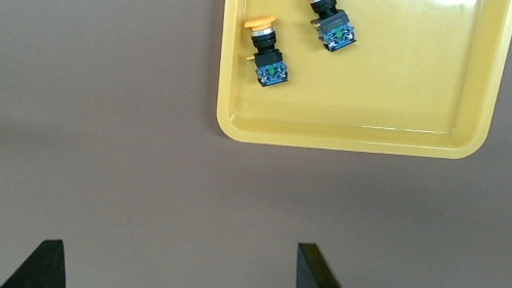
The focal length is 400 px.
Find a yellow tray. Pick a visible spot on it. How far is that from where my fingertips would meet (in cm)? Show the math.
Where the fingertips would meet: pixel (184, 251), depth ≈ 16.4 cm
Yellow tray: pixel (413, 95), depth ≈ 50.1 cm
Ahead = object depth - fingertip depth = 50.1 - 16.4 = 33.7 cm
Right of the fingertips ≈ 26.9 cm
Down from the fingertips ≈ -7.4 cm
Distance = √(ahead² + right² + down²) = √(33.7² + 26.9² + (-7.4)²) = 43.7 cm
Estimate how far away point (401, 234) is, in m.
0.54
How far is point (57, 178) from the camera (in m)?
0.55
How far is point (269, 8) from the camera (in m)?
0.48
